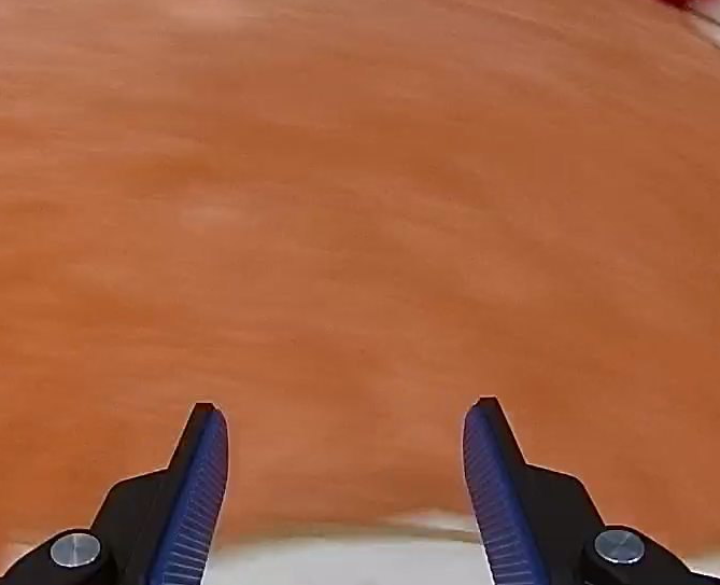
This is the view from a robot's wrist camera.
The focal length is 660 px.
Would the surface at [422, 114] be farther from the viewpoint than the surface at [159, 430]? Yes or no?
Yes.

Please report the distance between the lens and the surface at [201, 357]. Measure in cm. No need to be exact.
32

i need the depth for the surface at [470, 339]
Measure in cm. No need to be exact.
37

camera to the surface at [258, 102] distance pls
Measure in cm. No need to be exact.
48

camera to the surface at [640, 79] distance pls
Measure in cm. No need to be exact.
71

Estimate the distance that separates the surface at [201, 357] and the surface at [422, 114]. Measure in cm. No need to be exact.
29

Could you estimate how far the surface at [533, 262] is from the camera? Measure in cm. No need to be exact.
43

